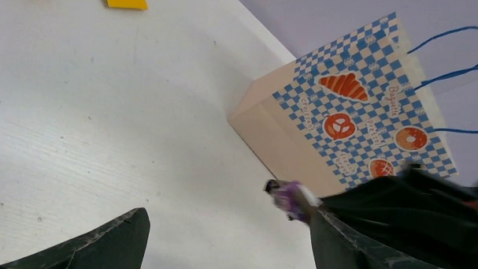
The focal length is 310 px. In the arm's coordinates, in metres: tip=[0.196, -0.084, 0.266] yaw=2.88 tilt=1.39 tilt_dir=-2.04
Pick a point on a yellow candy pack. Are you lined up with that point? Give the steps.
Yellow candy pack: pixel (128, 2)
Spot straight below the gripper: (48, 265)
Offset right in the picture ≈ 0.010 m
Offset up in the picture ≈ 0.367 m
Picture right, in the arm's axes = (cos(yaw), sin(yaw)) = (cos(2.88), sin(2.88)) = (-0.966, 0.259)
Picture up, in the arm's axes = (-sin(yaw), cos(yaw)) = (-0.259, -0.966)
Move = offset right × picture right + offset up × picture up = 0.010 × (-0.966, 0.259) + 0.367 × (-0.259, -0.966) = (-0.105, -0.352) m
Goal = tip + move = (0.196, -0.084) + (-0.105, -0.352) = (0.091, -0.436) m
Distance to move = √((-0.105)² + (-0.352)²) = 0.367 m
Lined up (within 0.02 m)? 0.367 ≥ 0.02, so no
